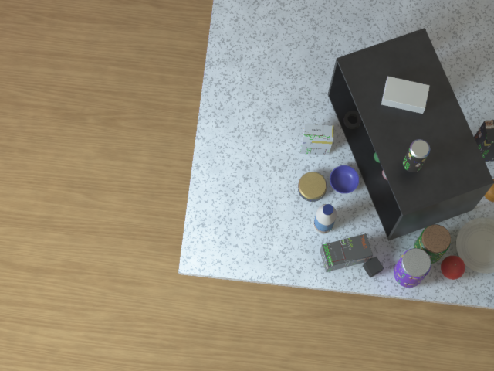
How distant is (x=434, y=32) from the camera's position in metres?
3.60

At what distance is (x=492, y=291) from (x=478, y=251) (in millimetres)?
121

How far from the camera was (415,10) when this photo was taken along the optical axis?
3621mm

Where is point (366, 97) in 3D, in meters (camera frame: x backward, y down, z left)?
(-3.229, -0.246, -0.331)

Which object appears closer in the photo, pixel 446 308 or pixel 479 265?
pixel 479 265

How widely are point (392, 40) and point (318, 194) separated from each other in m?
0.50

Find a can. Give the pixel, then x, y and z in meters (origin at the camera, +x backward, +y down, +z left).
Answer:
(416, 155), at (-3.043, -0.078, -0.444)

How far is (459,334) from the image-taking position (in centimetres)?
409.8

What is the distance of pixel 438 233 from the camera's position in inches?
128.85

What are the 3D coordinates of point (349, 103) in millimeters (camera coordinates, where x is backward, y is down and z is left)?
(-3521, -247, -310)

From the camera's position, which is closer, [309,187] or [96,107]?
[309,187]

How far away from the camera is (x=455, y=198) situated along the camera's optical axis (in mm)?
3171

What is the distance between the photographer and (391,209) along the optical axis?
3430 mm

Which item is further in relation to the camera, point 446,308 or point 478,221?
point 446,308

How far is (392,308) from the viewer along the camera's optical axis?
411.9 centimetres

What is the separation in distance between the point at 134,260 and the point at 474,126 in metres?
1.34

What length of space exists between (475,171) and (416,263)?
0.30 m

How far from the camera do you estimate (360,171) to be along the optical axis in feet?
11.37
